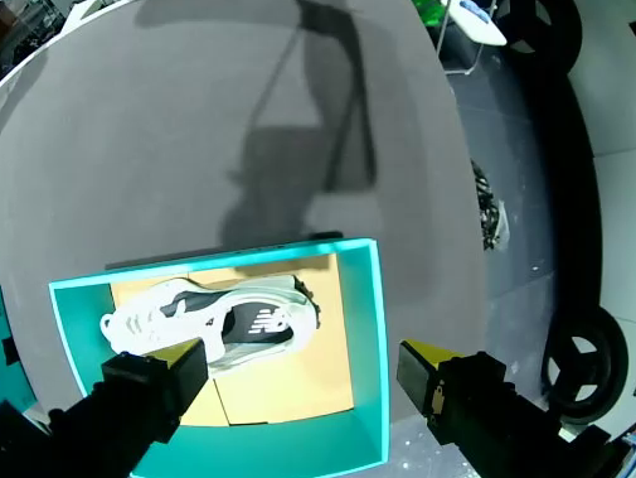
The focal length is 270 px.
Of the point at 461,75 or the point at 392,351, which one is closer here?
the point at 392,351

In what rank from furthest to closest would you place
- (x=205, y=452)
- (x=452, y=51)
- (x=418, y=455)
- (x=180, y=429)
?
(x=452, y=51)
(x=418, y=455)
(x=180, y=429)
(x=205, y=452)

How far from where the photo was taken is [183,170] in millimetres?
344

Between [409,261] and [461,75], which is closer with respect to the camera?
[409,261]

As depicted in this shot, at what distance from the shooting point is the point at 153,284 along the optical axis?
0.329 metres

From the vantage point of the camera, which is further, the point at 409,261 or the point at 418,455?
the point at 418,455

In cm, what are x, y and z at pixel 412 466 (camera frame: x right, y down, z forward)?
(60.2, 141.4, 113.8)

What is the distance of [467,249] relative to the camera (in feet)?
1.389

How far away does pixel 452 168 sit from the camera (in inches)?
16.47

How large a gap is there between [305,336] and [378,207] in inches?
8.80

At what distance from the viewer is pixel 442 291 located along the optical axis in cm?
41.4

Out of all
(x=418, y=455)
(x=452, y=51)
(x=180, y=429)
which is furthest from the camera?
(x=452, y=51)

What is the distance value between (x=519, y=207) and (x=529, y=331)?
91.5 centimetres

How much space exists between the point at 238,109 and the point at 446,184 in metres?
0.359

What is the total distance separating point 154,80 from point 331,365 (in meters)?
0.555

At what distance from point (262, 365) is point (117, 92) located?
52.6 centimetres

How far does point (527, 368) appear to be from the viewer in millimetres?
1431

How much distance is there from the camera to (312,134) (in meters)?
0.376

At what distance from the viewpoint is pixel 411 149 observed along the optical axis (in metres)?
0.404

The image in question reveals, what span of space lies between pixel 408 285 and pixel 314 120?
0.295m

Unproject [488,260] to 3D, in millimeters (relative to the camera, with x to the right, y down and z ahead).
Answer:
(976, 115, 1305)

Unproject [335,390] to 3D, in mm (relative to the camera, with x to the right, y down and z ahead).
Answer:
(29, 240, 377)

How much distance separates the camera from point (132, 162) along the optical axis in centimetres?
32.9
